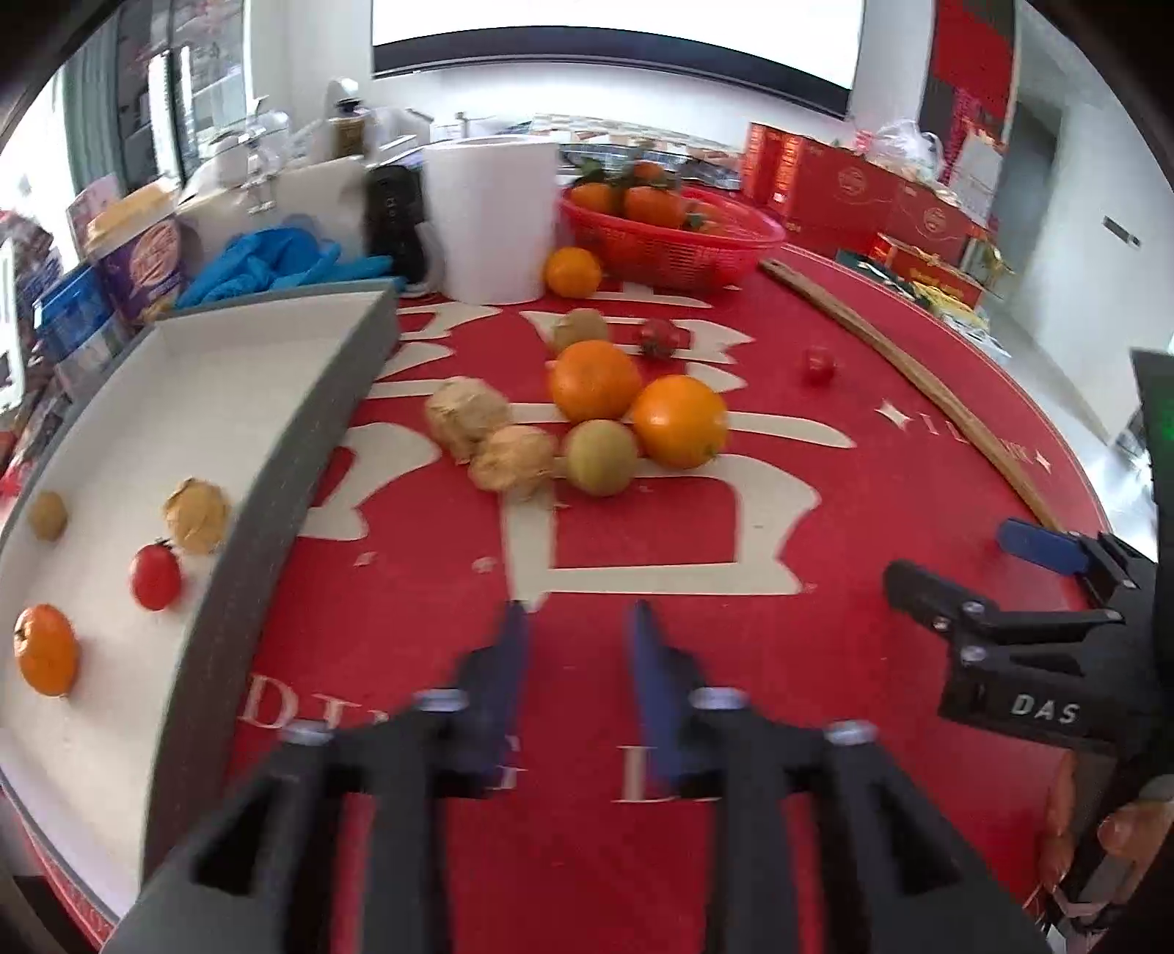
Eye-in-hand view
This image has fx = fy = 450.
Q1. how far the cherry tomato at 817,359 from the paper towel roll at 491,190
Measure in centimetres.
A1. 19.6 centimeters

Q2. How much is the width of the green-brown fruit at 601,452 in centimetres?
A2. 2.5 centimeters

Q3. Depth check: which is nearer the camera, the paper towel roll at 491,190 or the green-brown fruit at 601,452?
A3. The green-brown fruit

